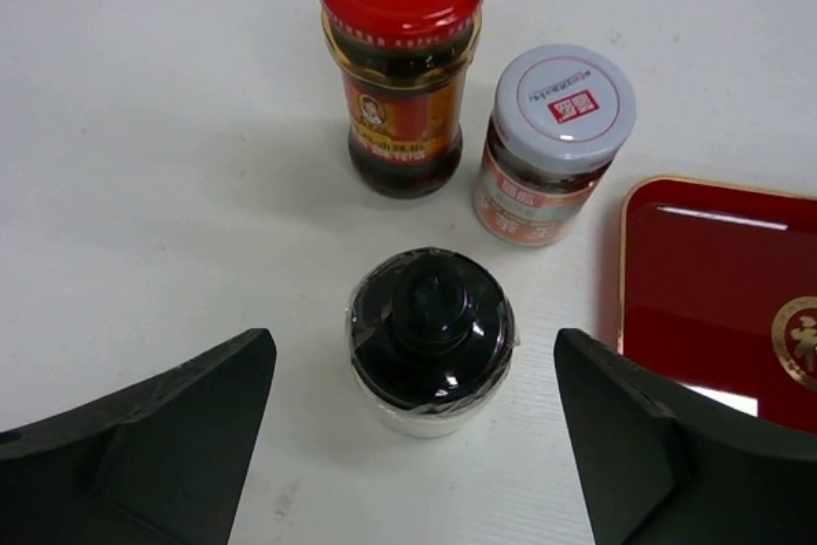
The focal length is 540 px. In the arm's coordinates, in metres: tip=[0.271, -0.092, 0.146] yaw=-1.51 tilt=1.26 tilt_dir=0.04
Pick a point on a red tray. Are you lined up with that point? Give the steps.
Red tray: at (749, 287)
Spot straight below the gripper: (411, 350)
Offset right in the picture ≈ 0.196 m
Offset up in the picture ≈ 0.069 m
Picture right, in the arm's axes = (cos(yaw), sin(yaw)) = (cos(-1.51), sin(-1.51)) = (0.061, -0.998)
Picture up, in the arm's axes = (-sin(yaw), cos(yaw)) = (0.998, 0.061)
Move = offset right × picture right + offset up × picture up = 0.196 × (0.061, -0.998) + 0.069 × (0.998, 0.061) = (0.081, -0.191) m
Goal = tip + move = (0.271, -0.092) + (0.081, -0.191) = (0.352, -0.283) m
Distance to move = √(0.081² + (-0.191)²) = 0.207 m
Lined up (within 0.02 m)? 0.207 ≥ 0.02, so no
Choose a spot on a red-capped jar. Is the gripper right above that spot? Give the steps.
Red-capped jar: at (401, 6)
Spot straight below the gripper: (411, 350)
Offset right in the picture ≈ -0.005 m
Offset up in the picture ≈ 0.124 m
Picture right, in the arm's axes = (cos(yaw), sin(yaw)) = (cos(-1.51), sin(-1.51)) = (0.061, -0.998)
Picture up, in the arm's axes = (-sin(yaw), cos(yaw)) = (0.998, 0.061)
Move = offset right × picture right + offset up × picture up = -0.005 × (0.061, -0.998) + 0.124 × (0.998, 0.061) = (0.123, 0.013) m
Goal = tip + move = (0.271, -0.092) + (0.123, 0.013) = (0.394, -0.079) m
Distance to move = √(0.123² + 0.013²) = 0.124 m
Lined up (within 0.02 m)? 0.124 ≥ 0.02, so no
